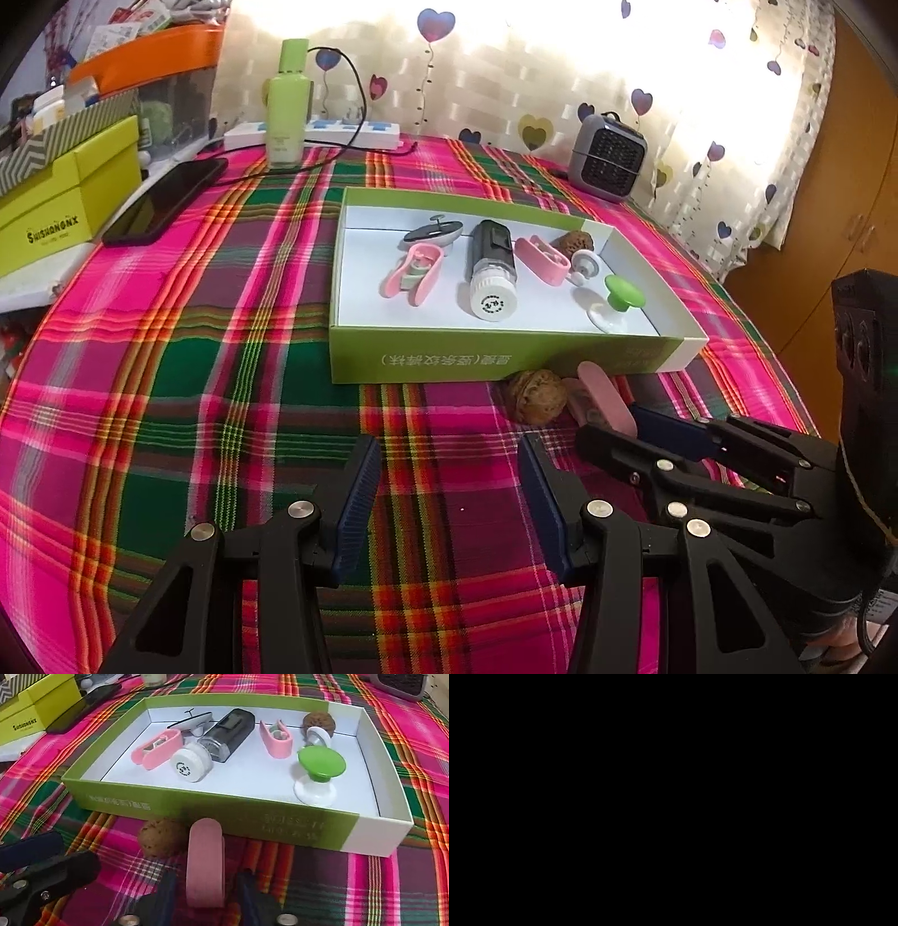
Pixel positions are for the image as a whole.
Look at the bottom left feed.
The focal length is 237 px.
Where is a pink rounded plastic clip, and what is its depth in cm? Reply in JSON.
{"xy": [205, 866], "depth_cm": 11.2}
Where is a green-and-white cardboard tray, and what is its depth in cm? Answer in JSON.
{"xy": [214, 810], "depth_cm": 13.3}
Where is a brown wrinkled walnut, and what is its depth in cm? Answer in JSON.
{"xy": [162, 841], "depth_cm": 13.0}
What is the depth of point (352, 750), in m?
0.185
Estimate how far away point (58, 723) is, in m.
0.333
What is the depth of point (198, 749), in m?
0.171
